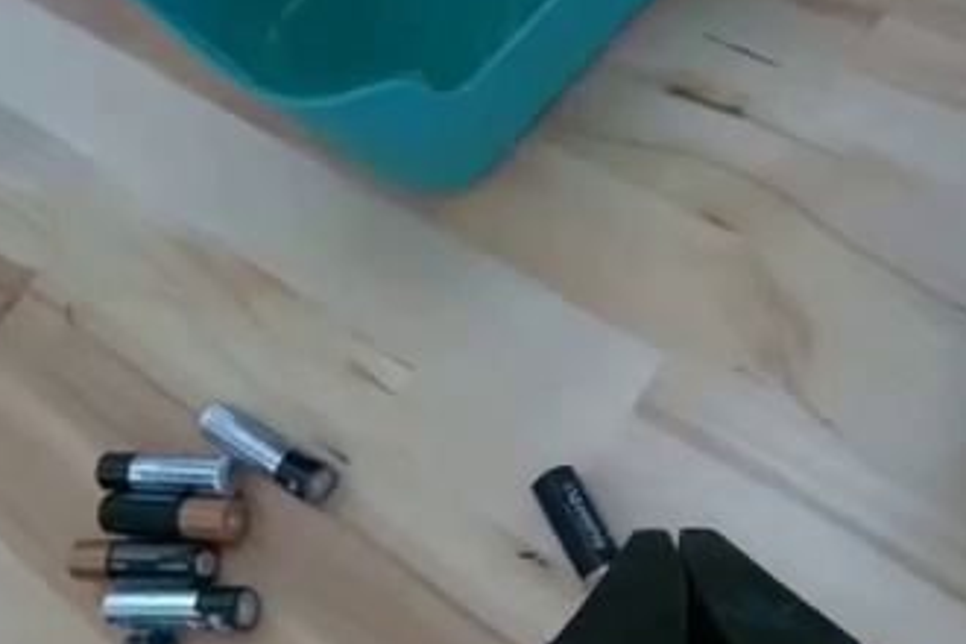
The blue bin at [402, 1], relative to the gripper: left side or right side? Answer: left
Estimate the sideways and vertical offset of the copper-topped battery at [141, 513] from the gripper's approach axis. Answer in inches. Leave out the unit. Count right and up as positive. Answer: -6.0, -3.2
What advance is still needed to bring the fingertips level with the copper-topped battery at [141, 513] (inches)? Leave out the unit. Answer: 7.0
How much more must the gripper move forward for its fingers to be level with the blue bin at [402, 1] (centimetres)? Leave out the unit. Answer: 28.5
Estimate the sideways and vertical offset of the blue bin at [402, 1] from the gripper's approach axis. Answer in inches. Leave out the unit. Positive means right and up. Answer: -3.0, 3.1
